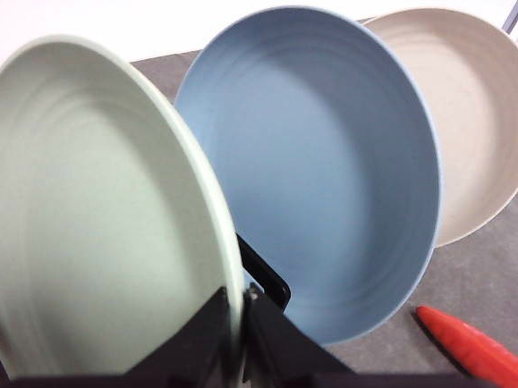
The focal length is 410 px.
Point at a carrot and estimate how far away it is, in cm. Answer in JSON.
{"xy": [485, 358], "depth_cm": 29.4}
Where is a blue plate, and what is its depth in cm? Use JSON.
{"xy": [306, 115], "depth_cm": 25.6}
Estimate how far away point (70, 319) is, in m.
0.192
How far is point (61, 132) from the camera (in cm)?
17.4
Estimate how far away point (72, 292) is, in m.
0.188
